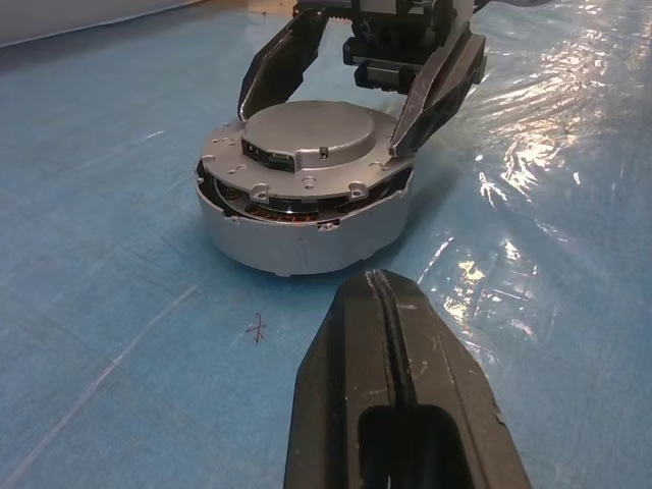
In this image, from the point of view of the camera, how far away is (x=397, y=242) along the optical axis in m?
0.20

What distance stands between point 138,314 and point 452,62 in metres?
0.17

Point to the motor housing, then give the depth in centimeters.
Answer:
[307, 239], 14.9 centimeters

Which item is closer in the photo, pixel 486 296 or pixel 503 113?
pixel 486 296

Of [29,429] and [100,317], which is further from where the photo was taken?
[100,317]

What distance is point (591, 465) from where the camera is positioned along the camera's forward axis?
0.390 feet

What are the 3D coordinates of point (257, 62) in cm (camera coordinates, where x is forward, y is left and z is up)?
(19.1, 3.4, 8.9)

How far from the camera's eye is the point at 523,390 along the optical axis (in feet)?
0.45

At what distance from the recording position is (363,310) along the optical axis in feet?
0.25

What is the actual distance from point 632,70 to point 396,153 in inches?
14.15

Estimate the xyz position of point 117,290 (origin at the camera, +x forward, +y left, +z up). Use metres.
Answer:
(0.178, 0.094, -0.019)

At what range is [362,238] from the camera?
15.9cm

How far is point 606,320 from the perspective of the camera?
0.521 feet

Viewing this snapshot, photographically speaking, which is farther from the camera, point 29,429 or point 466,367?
point 29,429

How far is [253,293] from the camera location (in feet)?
0.57

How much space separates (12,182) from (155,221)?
0.402 ft

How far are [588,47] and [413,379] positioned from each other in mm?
520

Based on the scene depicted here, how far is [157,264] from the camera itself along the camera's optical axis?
0.617 ft
